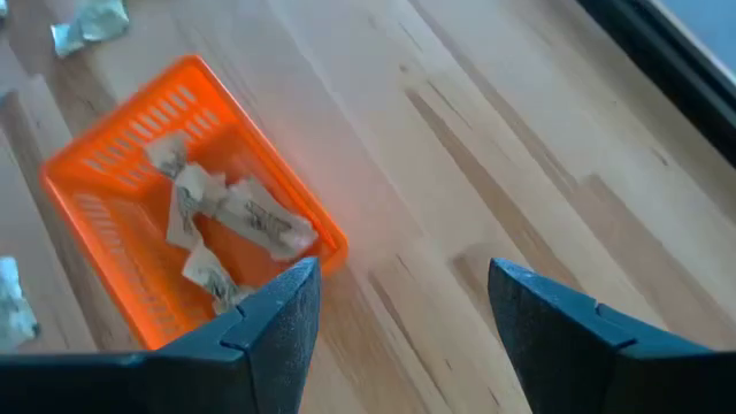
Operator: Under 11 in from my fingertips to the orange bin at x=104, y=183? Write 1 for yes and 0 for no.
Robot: 1
